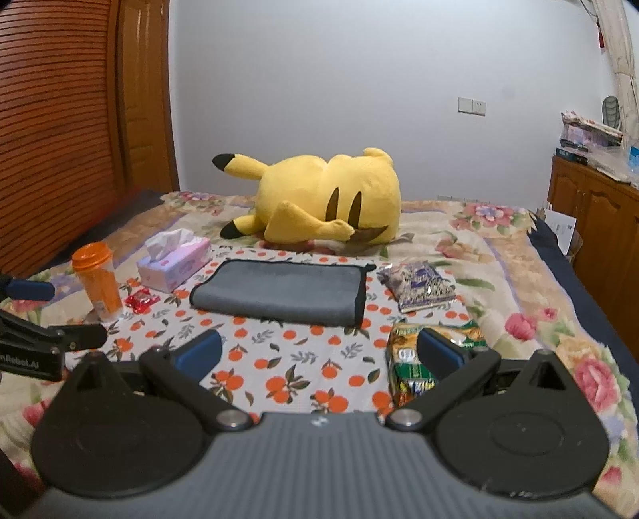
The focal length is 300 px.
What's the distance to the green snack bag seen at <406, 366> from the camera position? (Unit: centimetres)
approximately 32.9 cm

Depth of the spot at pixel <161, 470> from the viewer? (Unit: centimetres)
approximately 3.6 cm

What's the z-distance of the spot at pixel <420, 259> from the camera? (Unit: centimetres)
approximately 68.5 cm

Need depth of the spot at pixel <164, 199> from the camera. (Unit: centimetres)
approximately 103.4 cm

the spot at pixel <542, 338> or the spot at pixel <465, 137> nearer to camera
the spot at pixel <542, 338>

